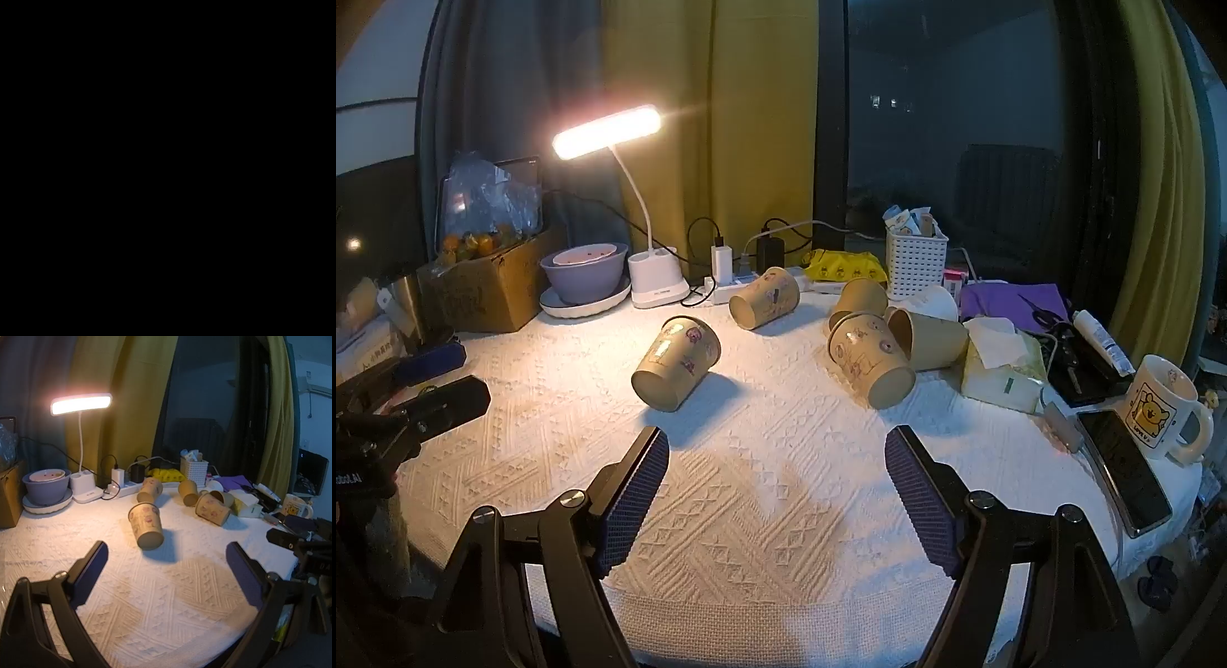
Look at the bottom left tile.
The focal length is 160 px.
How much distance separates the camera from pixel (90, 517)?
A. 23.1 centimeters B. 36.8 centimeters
B. 36.8 centimeters
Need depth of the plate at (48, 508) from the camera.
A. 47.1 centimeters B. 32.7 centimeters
B. 32.7 centimeters
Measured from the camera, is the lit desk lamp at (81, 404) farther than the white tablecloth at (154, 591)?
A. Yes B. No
A. Yes
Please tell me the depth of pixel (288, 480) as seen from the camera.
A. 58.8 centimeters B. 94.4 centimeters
B. 94.4 centimeters
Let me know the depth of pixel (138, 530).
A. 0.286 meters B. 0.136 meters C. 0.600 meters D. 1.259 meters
A. 0.286 meters
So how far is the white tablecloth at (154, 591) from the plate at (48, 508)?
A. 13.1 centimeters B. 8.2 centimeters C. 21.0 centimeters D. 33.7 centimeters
D. 33.7 centimeters
